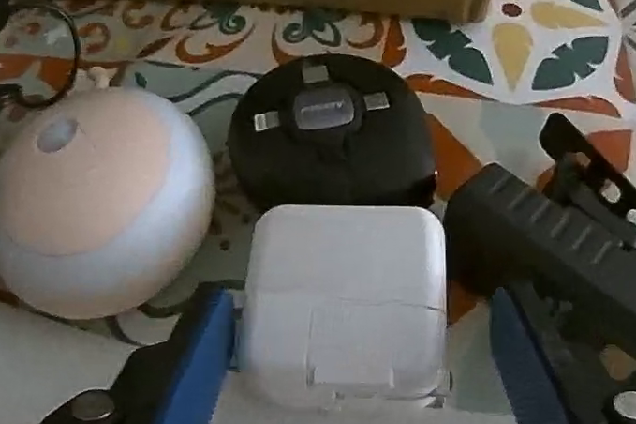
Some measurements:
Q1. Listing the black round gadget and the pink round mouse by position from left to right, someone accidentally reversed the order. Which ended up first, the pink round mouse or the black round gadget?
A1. the black round gadget

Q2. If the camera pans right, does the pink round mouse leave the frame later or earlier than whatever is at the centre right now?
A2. earlier

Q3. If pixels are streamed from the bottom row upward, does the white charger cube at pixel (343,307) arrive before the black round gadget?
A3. yes

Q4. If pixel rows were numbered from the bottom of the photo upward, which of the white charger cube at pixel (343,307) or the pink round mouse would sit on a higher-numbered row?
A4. the pink round mouse

